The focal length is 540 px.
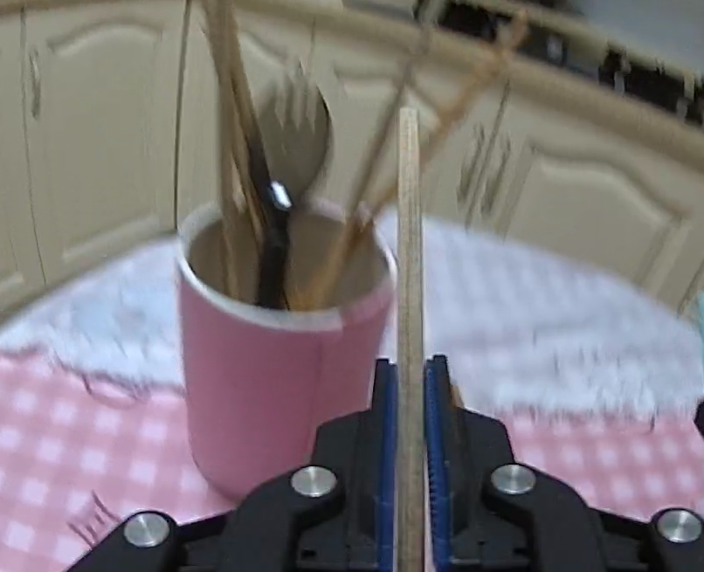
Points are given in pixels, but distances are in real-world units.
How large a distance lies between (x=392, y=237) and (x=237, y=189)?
8.58 inches

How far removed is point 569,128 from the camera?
75.6 centimetres

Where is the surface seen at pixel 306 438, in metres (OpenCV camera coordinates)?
(-0.018, 0.057, 0.195)

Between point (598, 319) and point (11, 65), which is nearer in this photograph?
point (598, 319)

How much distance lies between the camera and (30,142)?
96.2 centimetres

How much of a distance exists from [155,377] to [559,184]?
0.72 metres

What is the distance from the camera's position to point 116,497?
20.8 centimetres

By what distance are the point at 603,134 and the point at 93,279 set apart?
2.360ft

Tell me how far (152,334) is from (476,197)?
71.6 cm

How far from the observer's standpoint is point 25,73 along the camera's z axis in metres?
0.87

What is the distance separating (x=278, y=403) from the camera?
0.596ft

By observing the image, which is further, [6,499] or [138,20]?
[138,20]

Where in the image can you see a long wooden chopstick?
(411, 268)

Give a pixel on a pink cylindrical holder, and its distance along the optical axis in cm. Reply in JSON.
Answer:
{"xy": [279, 364], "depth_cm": 17.0}

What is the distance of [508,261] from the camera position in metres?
0.42

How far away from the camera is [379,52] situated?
0.89 metres

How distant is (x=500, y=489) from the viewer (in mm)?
76

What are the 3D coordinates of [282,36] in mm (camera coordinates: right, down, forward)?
(-149, -499, 1000)

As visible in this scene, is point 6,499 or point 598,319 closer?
point 6,499
